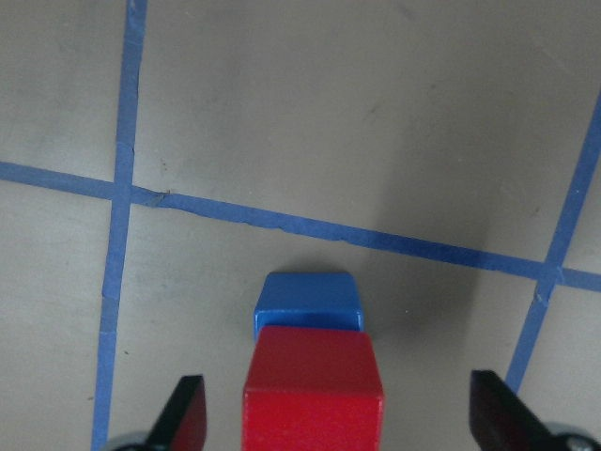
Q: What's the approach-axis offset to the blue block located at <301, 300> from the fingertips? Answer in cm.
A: 4.9
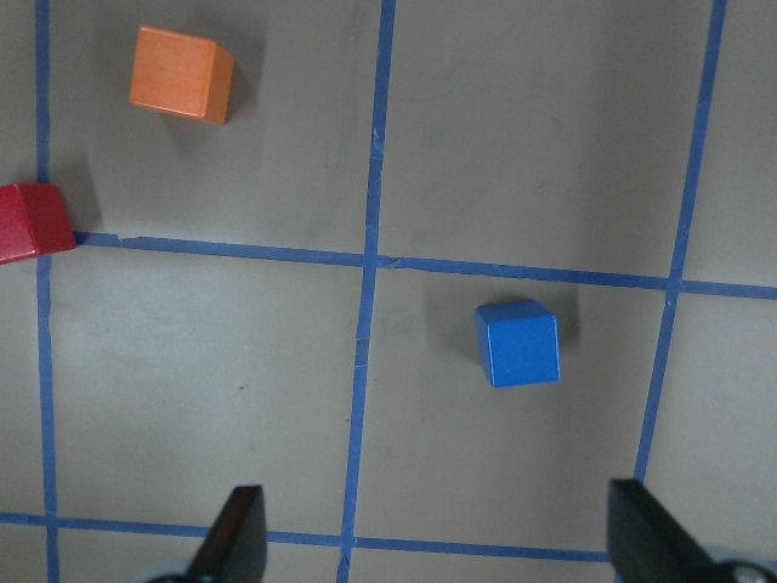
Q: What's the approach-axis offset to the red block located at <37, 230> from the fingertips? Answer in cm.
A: 22.3
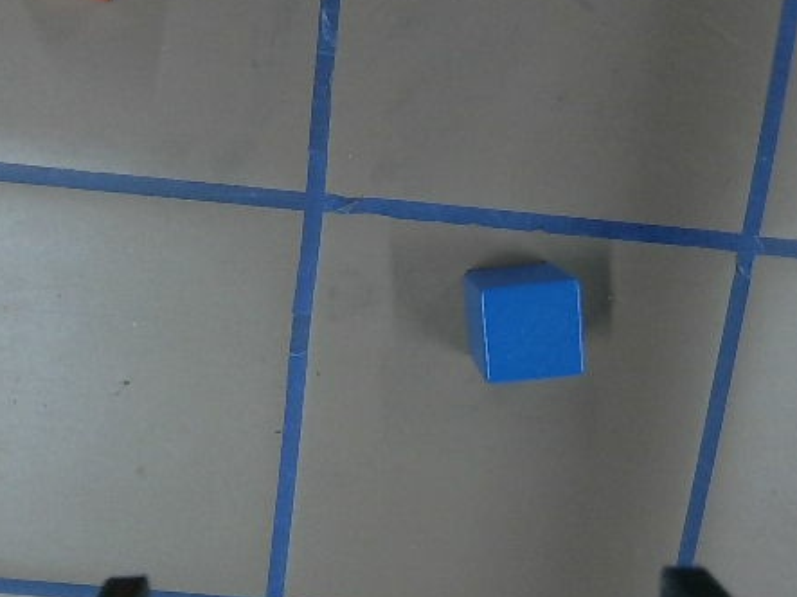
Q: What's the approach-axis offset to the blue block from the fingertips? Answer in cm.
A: 24.9
